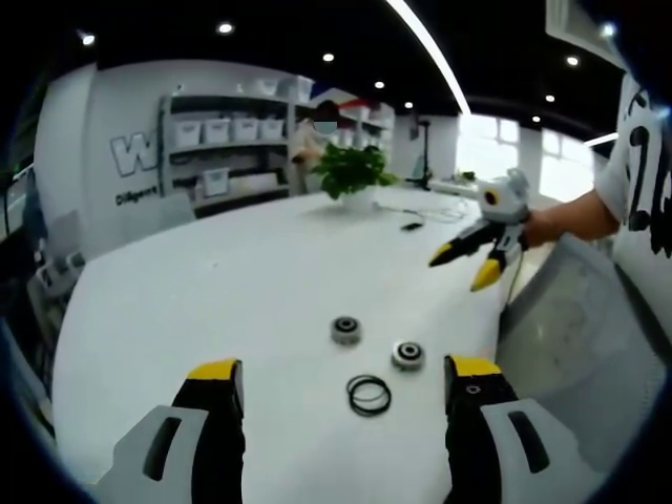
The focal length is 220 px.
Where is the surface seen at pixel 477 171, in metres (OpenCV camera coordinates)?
(2.989, -1.922, 4.021)

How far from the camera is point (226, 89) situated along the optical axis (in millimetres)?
1540

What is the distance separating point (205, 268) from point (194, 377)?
1.563 feet

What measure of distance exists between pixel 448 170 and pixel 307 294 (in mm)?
5147

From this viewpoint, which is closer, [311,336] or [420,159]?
[311,336]

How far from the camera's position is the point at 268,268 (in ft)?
1.580

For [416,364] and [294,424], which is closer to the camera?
[294,424]

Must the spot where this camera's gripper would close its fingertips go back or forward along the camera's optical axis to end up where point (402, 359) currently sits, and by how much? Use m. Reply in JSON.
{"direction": "forward", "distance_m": 0.120}

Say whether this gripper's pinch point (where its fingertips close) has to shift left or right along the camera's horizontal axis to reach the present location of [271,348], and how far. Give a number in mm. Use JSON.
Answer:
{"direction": "left", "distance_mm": 97}

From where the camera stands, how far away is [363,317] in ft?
1.101

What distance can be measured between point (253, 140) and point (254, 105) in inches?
21.21

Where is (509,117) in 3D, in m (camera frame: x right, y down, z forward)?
(3.742, -3.157, 3.153)

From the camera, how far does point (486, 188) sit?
0.269 metres

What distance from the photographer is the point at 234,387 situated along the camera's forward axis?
79 mm

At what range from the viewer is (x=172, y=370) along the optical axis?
0.673ft

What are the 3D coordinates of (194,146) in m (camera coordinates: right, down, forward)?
(-1.340, -1.023, 1.525)

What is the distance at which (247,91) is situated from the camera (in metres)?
1.748

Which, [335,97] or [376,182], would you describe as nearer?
[376,182]

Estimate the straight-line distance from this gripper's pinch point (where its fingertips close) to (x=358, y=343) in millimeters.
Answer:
178

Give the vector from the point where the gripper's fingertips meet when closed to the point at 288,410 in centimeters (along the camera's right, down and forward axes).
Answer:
(-5.9, 9.8, 7.3)

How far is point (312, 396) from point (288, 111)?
2.759 m

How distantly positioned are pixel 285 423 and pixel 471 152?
5.455 metres

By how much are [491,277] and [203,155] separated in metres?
2.842

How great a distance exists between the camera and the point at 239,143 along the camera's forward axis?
6.117 ft

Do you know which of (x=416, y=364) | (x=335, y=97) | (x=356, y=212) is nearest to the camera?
(x=416, y=364)

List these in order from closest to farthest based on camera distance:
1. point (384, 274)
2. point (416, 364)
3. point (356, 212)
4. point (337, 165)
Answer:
point (416, 364)
point (384, 274)
point (337, 165)
point (356, 212)

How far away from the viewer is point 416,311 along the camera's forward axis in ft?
1.139
